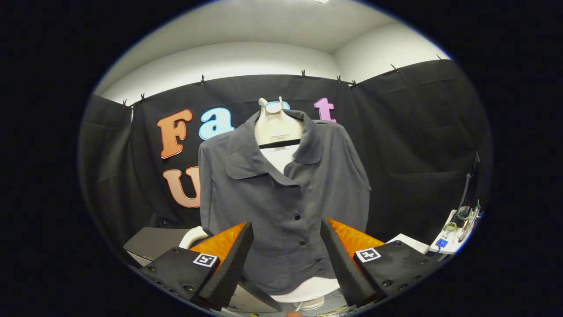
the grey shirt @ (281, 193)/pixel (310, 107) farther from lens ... Pixel (310, 107)
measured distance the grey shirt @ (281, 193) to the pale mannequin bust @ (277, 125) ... 0.178 m
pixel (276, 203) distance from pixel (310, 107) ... 0.932 m
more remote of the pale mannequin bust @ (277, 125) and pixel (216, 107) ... Pixel (216, 107)
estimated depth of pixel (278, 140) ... 0.318 m
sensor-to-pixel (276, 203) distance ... 0.301 m
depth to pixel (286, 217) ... 0.307 m
